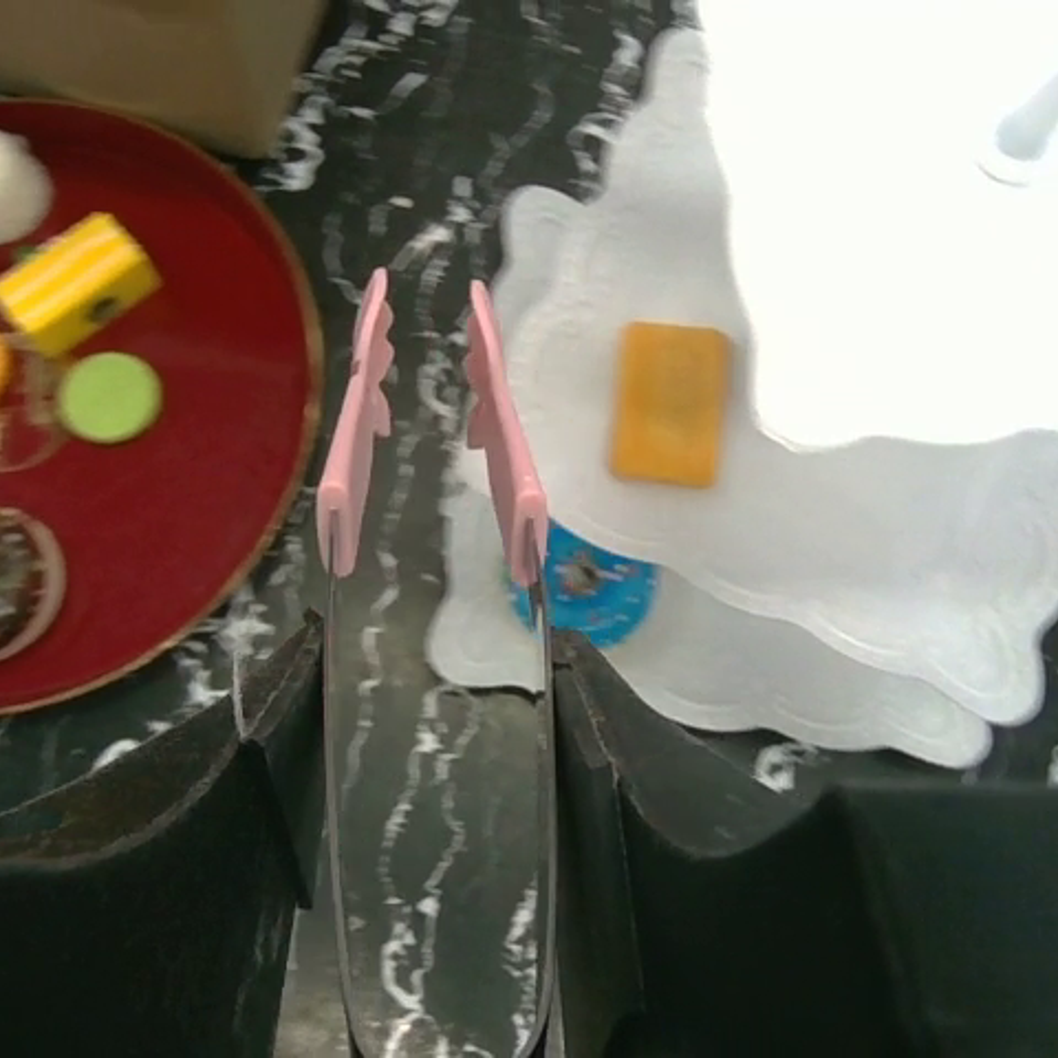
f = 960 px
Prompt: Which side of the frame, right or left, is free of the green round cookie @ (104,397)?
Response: right

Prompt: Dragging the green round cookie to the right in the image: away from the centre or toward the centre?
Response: toward the centre

